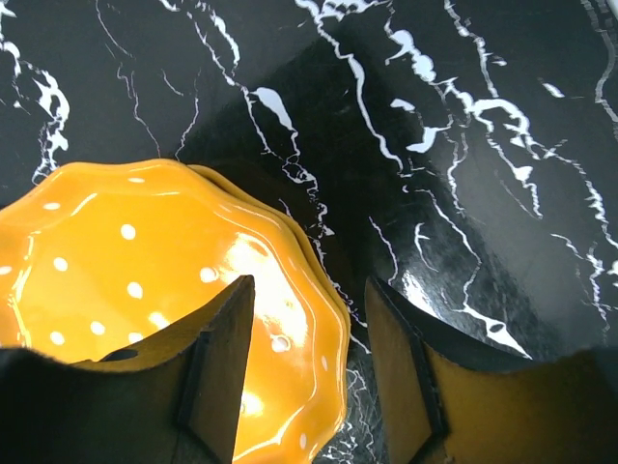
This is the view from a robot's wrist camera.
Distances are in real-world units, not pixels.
d(the spot at 105,299, the spot at 458,203): 0.189 m
closer: the spot at 362,124 or the spot at 190,391: the spot at 190,391
depth at the spot at 105,299: 0.197 m
closest between the spot at 85,159 and the spot at 385,25: the spot at 385,25
est. distance the spot at 362,124 to the spot at 385,25: 0.046 m
depth reading for the spot at 223,170: 0.203 m
